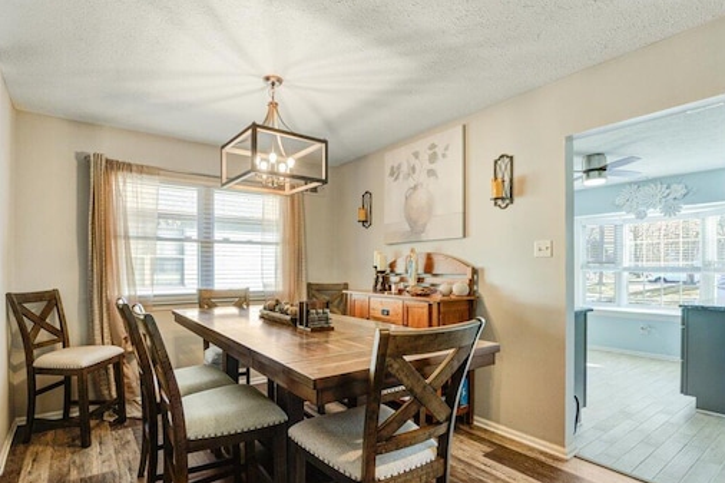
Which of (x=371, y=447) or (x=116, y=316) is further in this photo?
(x=116, y=316)

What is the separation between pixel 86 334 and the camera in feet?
10.7

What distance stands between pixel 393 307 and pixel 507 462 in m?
1.32

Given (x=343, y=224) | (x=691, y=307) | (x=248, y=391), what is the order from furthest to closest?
(x=343, y=224), (x=691, y=307), (x=248, y=391)

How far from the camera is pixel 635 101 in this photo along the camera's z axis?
8.37 ft

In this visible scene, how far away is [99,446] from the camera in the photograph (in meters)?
2.54

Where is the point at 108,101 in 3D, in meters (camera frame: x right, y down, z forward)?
(-1.92, -1.05, 2.96)

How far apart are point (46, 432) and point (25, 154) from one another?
2.18 metres

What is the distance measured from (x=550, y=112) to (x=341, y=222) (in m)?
2.59

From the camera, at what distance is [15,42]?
217cm

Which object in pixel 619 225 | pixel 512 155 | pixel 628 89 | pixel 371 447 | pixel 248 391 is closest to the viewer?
pixel 371 447

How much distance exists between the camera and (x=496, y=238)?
3184 mm

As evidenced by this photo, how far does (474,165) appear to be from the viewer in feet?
11.0

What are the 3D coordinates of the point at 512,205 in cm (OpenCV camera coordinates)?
(108, -25, 309)

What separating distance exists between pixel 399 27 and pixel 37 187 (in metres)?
3.06

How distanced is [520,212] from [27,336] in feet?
12.0

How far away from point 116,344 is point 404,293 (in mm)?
2533

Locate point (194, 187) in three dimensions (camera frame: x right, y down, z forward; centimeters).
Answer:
(-170, -54, 398)

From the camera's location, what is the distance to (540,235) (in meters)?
2.91

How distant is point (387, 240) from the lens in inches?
164

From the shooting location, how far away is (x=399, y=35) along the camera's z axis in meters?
2.28

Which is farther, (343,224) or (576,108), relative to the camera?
(343,224)

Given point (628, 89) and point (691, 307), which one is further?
point (691, 307)
